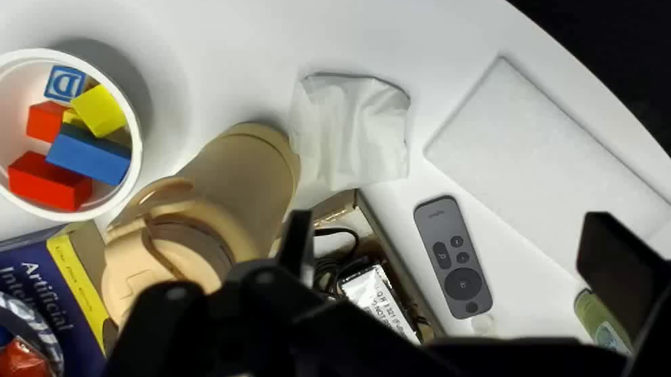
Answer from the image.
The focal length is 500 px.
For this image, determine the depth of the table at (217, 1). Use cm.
44.6
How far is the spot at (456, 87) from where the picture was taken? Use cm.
46.0
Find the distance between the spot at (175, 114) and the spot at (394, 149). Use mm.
217
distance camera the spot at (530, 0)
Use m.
1.085
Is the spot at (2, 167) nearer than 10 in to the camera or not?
no
